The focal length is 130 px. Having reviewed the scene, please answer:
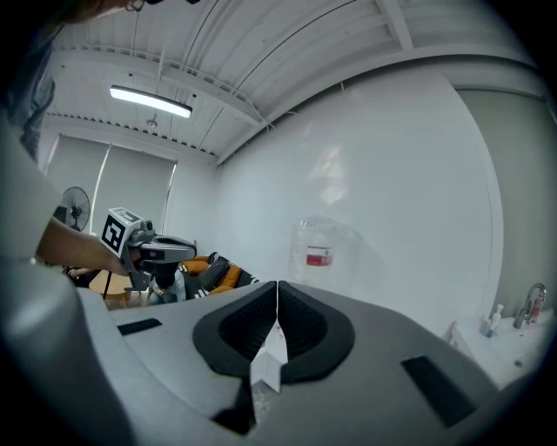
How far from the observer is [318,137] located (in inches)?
40.10

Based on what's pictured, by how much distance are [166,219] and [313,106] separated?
3.03m

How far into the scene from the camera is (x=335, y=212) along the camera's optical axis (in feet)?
2.74

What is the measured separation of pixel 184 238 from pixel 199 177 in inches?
53.35

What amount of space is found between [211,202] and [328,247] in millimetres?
2822

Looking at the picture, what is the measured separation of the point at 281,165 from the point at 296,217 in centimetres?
61.1

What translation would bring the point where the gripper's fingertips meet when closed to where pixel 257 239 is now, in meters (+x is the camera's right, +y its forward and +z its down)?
(-0.241, 1.300, 0.161)

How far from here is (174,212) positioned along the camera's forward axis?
223.7 centimetres

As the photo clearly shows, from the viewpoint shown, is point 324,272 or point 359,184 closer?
point 324,272

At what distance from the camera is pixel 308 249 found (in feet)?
1.99

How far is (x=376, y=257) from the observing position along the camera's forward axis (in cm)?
61.0

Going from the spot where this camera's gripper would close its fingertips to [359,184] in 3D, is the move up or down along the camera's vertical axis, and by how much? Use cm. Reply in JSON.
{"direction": "up", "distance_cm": 27.9}

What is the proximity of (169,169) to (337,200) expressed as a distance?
320.6cm

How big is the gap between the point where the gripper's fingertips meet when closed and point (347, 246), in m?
0.76

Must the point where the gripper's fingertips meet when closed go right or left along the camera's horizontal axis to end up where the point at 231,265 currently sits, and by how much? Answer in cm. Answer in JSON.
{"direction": "left", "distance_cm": 59.0}

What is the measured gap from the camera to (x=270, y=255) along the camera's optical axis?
1.23 metres

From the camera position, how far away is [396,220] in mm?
562

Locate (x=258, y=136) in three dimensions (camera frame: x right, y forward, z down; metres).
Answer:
(-0.339, 1.816, -1.293)

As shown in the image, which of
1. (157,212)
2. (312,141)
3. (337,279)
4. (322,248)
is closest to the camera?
(322,248)

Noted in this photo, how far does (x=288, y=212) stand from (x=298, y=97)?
118.3 centimetres

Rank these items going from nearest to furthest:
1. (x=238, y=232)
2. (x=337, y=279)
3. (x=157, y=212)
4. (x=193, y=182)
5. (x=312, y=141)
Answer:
(x=337, y=279) → (x=312, y=141) → (x=238, y=232) → (x=157, y=212) → (x=193, y=182)

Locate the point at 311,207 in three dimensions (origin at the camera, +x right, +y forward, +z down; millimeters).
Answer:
(235, 978, -95)

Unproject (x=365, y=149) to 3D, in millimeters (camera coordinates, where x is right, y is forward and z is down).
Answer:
(564, 724, -470)

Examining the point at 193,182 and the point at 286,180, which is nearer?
the point at 286,180

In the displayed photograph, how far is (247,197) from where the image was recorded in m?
1.70

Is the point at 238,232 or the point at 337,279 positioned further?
the point at 238,232

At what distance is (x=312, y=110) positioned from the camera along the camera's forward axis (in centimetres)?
110.1
